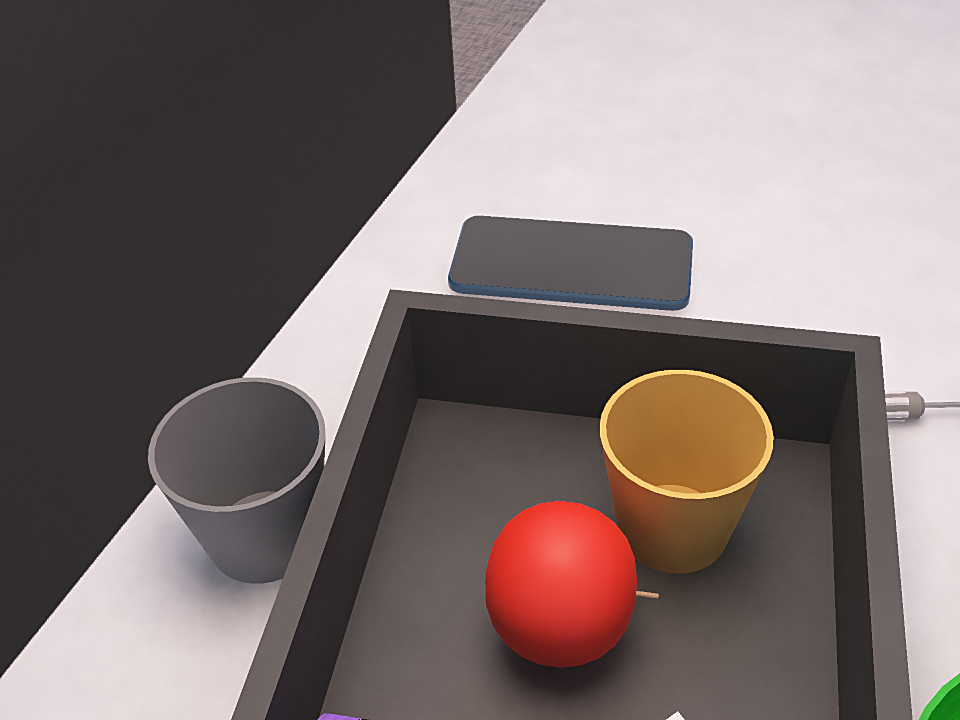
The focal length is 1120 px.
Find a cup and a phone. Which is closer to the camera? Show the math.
Cup: at (239, 466), depth ≈ 59.8 cm
Phone: at (573, 262), depth ≈ 73.0 cm
Comparison: 59.8 < 73.0
Closer to the camera: cup
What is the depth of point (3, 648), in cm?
95.2
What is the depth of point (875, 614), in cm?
46.2
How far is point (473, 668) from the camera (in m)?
0.532
